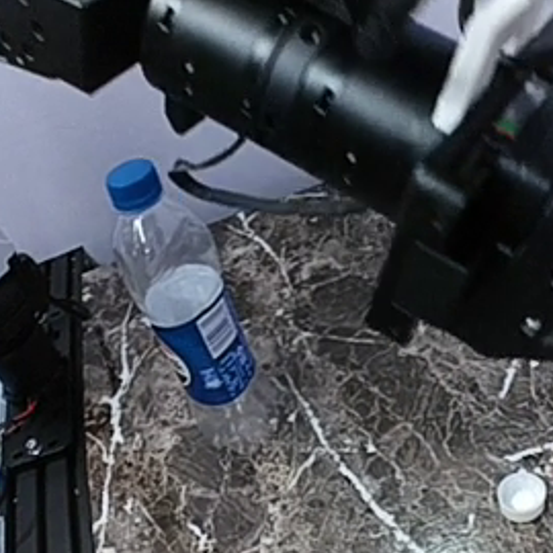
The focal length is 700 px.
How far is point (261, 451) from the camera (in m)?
0.508
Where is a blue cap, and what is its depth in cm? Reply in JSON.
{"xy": [134, 183], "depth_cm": 36.7}
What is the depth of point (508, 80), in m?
0.160
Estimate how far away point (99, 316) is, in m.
0.671
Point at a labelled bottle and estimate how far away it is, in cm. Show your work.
Pixel: (166, 250)
Endpoints: (148, 319), (224, 288)
Span in the image = √((224 − 148)² + (319 − 288)²) = 82 px
Actual span ≈ 5.0 cm
Distance = focal length × actual span ÷ span in the image = 700 × 5.0 ÷ 82 = 42.7 cm
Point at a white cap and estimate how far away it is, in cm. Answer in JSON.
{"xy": [521, 492], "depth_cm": 42.7}
